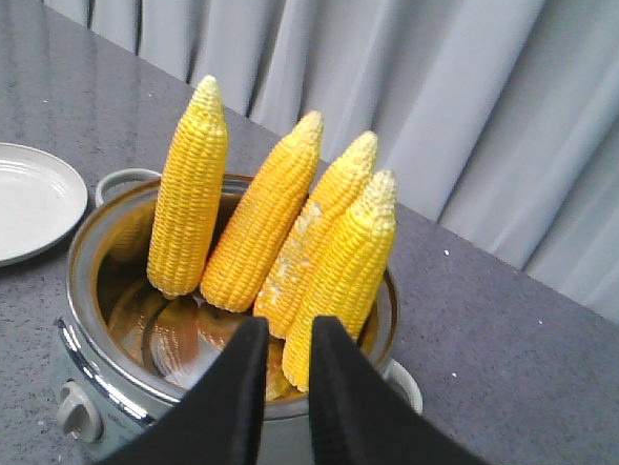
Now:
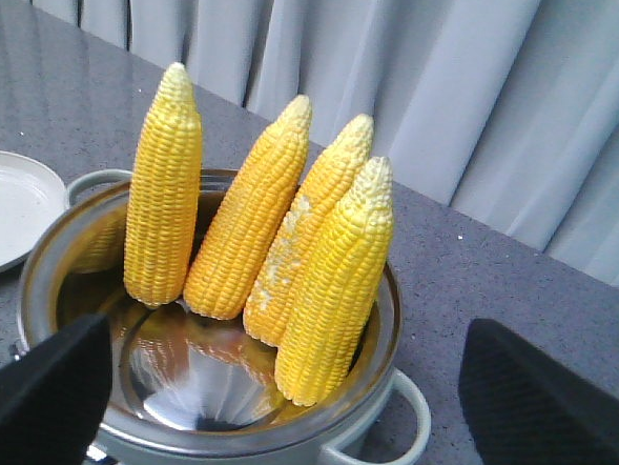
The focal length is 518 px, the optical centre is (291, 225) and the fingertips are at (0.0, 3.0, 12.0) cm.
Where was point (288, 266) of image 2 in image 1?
[298, 265]
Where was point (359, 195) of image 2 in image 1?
[367, 203]
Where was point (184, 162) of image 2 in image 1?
[211, 165]
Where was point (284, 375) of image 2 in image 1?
[291, 362]
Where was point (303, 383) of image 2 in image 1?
[308, 370]
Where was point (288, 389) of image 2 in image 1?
[294, 376]
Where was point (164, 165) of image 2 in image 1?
[194, 167]
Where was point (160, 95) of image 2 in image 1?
[193, 103]
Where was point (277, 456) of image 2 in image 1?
[293, 423]
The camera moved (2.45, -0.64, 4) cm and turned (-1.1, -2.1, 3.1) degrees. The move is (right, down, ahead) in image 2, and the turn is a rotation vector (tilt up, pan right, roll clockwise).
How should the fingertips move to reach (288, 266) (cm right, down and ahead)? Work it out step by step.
Match in image 1: (298, 265)
Lens distortion: small
Corrected for the turn = (298, 265) rotated by (1.1, 2.1, -3.1) degrees = (319, 254)
Shift in x = 319 - 288 = 31 px
Pixels from centre = 319 - 291 = 28 px
Depth = (focal length * move right - pixels from centre * move ahead) / shift = (518 * 2.45 - 28 * 4) / 31 = (1269.1 - 112) / 31 = 1157.1 / 31 = 37.3 cm
Right of the camera = (x - centre x) * depth / focal length = (288 - 291) * 37.3 / 518 = -0.2 cm
Down from the camera = (y - centre y) * depth / focal length = (266 - 225) * 37.3 / 518 = 3.0 cm
Offset = (right, down, depth) - fingertips = (-0.2, 3.0, 37.3) - (0.0, 3.0, 12.0) = (-0.2, 0.0, 25.3) cm
Between the fingers? no
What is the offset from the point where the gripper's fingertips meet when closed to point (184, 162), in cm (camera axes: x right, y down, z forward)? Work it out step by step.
Match in image 1: (211, 165)
Lens distortion: small
Corrected for the turn = (211, 165) rotated by (1.1, 2.1, -3.1) degrees = (227, 159)
Shift in x = 227 - 184 = 43 px
Pixels from centre = 227 - 291 = -64 px
Depth = (focal length * move right - pixels from centre * move ahead) / shift = (518 * 2.45 - (-64) * 4) / 43 = (1269.1 - (-256)) / 43 = 1525.1 / 43 = 35.5 cm
Right of the camera = (x - centre x) * depth / focal length = (184 - 291) * 35.5 / 518 = -7.3 cm
Down from the camera = (y - centre y) * depth / focal length = (162 - 225) * 35.5 / 518 = -4.3 cm
Offset = (right, down, depth) - fingertips = (-7.3, -4.3, 35.5) - (0.0, 3.0, 12.0) = (-7.3, -7.3, 23.5) cm
Between the fingers? no
